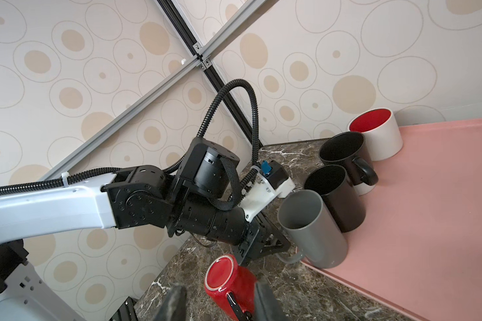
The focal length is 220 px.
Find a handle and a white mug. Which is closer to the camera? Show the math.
Handle: at (368, 173), depth ≈ 39.0 cm
White mug: at (385, 133), depth ≈ 45.2 cm
Comparison: 39.0 < 45.2
Answer: handle
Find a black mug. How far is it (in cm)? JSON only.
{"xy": [328, 181], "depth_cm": 44.5}
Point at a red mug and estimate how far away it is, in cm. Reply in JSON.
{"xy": [229, 280], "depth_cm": 40.0}
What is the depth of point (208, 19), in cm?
72.3
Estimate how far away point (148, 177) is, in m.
0.289
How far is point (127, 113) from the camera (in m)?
0.699
